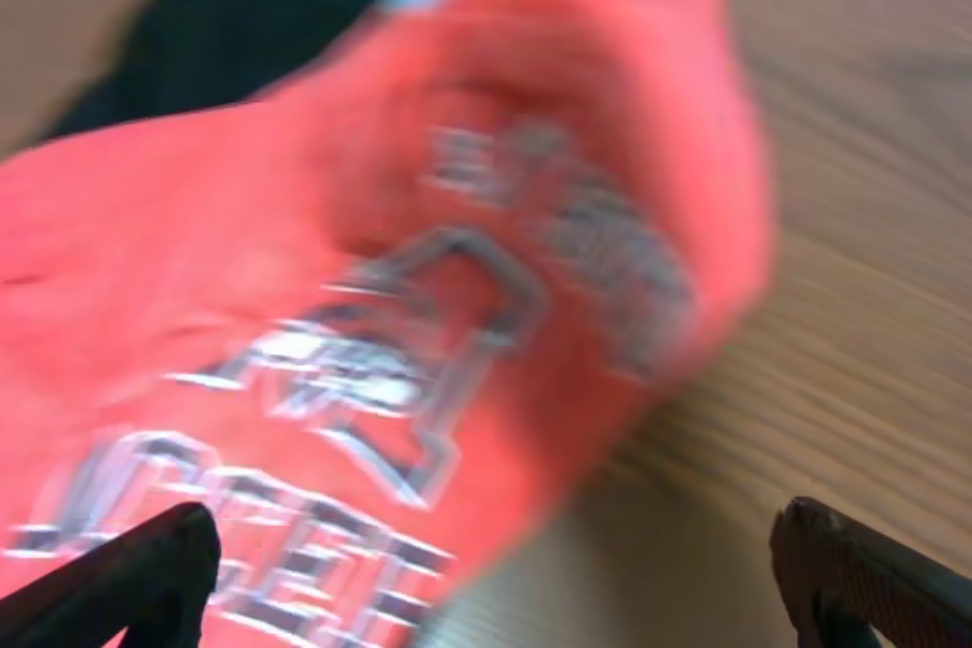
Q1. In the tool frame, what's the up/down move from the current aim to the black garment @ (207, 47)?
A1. 0.070 m up

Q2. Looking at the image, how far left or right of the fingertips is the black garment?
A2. 0.132 m left

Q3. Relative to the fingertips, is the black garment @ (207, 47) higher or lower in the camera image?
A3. higher

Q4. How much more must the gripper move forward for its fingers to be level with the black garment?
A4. 0.222 m

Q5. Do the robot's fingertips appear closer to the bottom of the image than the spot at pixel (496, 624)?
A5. no

